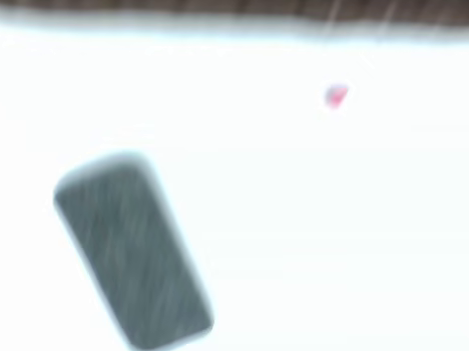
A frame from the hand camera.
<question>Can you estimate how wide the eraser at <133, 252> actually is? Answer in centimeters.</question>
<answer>The width across the eraser at <133, 252> works out to 4.6 cm.</answer>
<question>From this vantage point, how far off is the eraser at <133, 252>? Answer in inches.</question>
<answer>From the lens, the eraser at <133, 252> is about 12.2 in away.</answer>
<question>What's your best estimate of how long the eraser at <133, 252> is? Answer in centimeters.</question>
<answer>The overall length of the eraser at <133, 252> works out to 10.3 cm.</answer>
